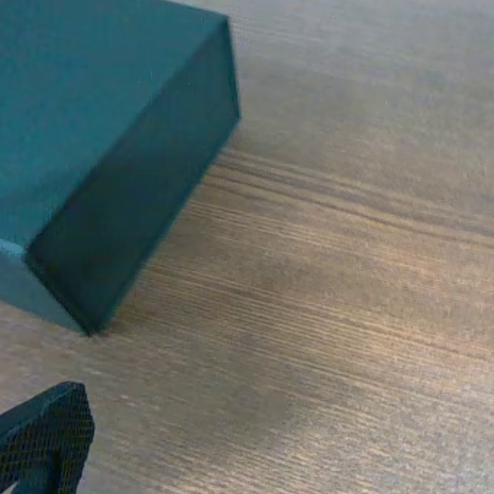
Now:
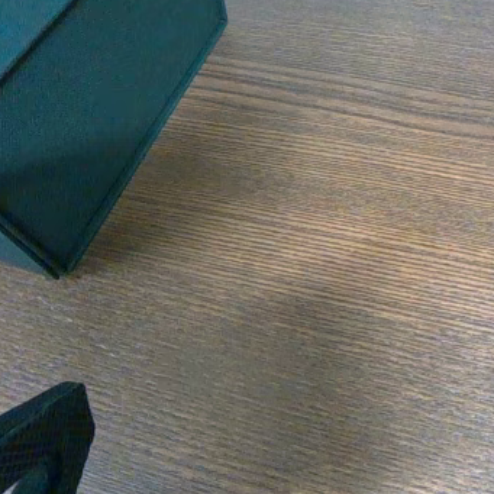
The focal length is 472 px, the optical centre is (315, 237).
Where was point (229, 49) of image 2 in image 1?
[241, 144]
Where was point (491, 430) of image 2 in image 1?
[435, 484]
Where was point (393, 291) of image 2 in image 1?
[364, 364]
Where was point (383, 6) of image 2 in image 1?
[371, 116]
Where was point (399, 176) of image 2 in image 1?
[375, 266]
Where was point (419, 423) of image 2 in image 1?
[378, 475]
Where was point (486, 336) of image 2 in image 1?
[436, 406]
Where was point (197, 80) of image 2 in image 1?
[213, 169]
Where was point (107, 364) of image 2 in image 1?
[128, 412]
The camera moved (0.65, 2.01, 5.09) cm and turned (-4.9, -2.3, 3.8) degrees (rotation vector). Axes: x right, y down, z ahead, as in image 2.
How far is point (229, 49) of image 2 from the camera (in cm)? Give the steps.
Match in image 1: (241, 144)
Lens distortion: small
Corrected for the turn = (241, 144) rotated by (4.9, 2.3, -3.8) degrees = (252, 107)
Shift in y = 107 − 49 = 58 px
Pixels from centre = 107 − 237 = -130 px
Depth = (focal length × move down − pixels from centre × move ahead) ÷ shift = (472 × 2.01 − (-130) × 5.09) ÷ 58 = (948.72 − (-661.7)) ÷ 58 = 1610.42 ÷ 58 = 27.8 cm
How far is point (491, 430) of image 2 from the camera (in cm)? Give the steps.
Match in image 1: (435, 484)
Lens distortion: small
Corrected for the turn = (435, 484) rotated by (4.9, 2.3, -3.8) degrees = (465, 428)
Shift in x = 465 − 491 = -26 px
Pixels from centre = 465 − 315 = 150 px
Depth = (focal length × move right − pixels from centre × move ahead) ÷ shift = (472 × 0.65 − 150 × 5.09) ÷ (-26) = (306.8 − 763.5) ÷ (-26) = -456.7 ÷ (-26) = 17.6 cm
